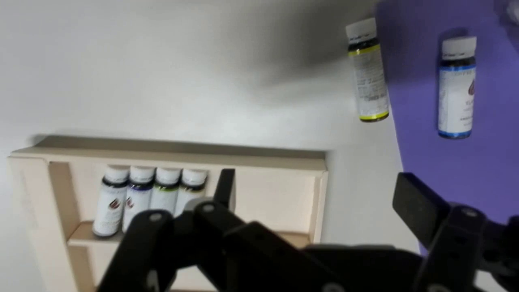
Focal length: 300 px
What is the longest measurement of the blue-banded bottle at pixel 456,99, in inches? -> approx. 3.1 inches
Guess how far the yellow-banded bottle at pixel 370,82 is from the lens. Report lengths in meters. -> approx. 0.235 meters
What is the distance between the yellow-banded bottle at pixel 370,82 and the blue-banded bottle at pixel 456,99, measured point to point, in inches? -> approx. 2.7 inches
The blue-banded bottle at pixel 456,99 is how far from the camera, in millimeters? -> approx. 233 millimeters
